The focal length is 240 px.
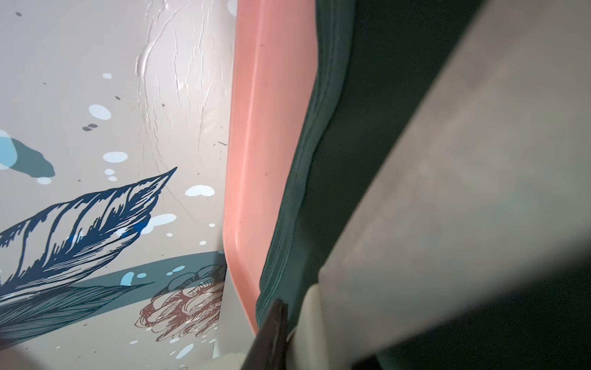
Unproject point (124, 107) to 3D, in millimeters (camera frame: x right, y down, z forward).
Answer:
(-131, -56, 187)

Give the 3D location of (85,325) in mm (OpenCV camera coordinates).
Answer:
(-274, 170, 330)

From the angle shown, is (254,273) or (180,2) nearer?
(180,2)

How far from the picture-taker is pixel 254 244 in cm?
18.9

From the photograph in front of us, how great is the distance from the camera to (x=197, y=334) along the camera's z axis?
1.732 feet

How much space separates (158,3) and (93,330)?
1.308 ft

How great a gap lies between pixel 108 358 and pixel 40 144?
40.1 centimetres

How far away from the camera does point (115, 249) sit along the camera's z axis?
0.271m

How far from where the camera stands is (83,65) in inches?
6.30

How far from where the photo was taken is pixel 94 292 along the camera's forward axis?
11.80 inches

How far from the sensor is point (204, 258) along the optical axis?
355mm

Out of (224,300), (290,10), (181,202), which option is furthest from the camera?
(224,300)

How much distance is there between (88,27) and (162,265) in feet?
0.863

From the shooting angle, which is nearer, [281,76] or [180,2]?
[281,76]

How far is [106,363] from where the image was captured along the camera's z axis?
425 mm

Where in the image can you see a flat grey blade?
[480, 148]

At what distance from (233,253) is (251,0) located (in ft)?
0.591

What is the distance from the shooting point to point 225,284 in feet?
1.343
